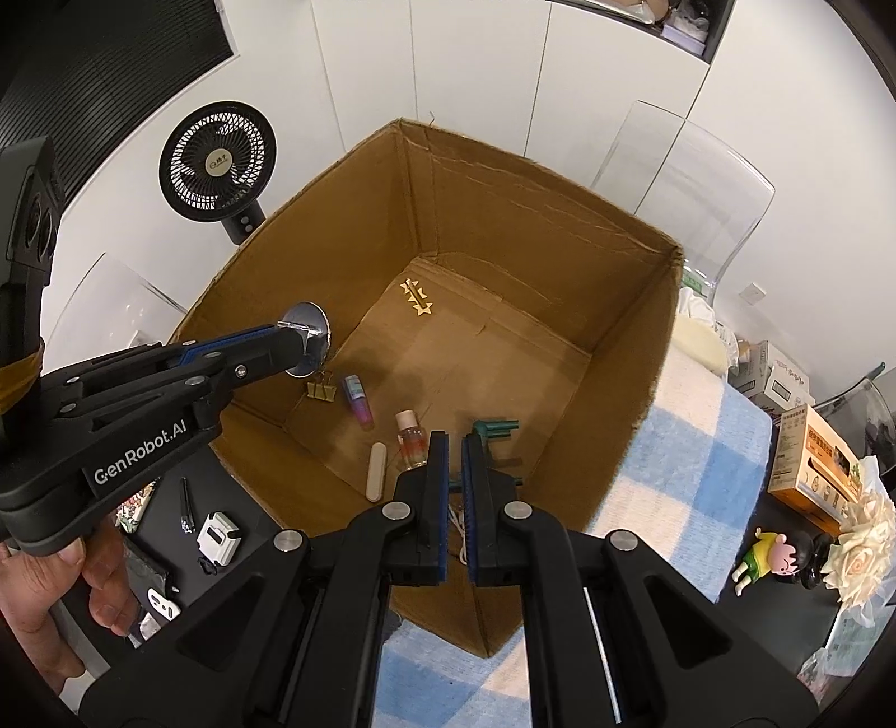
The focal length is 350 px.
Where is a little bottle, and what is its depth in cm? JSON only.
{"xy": [412, 443], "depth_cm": 33.8}
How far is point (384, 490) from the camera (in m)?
0.34
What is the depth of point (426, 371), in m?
0.39
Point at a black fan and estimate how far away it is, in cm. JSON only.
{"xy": [217, 163], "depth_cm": 43.2}
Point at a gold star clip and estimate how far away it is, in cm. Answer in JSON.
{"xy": [418, 297], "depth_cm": 41.9}
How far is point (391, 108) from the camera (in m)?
1.06
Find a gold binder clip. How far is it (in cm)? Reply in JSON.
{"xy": [322, 390], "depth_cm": 37.1}
